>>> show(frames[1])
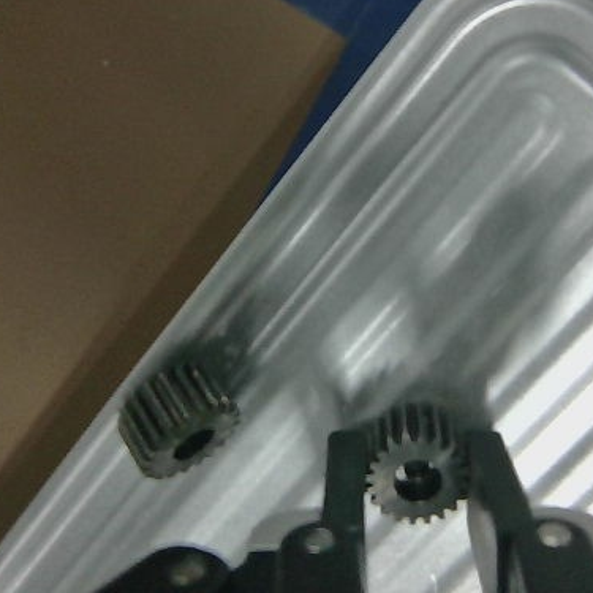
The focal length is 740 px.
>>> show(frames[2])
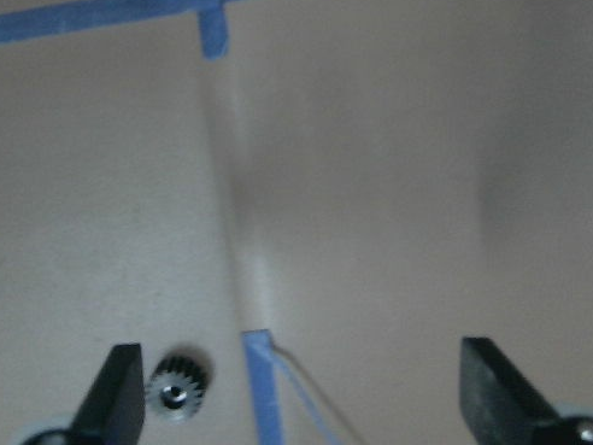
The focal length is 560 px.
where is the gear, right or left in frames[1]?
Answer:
left
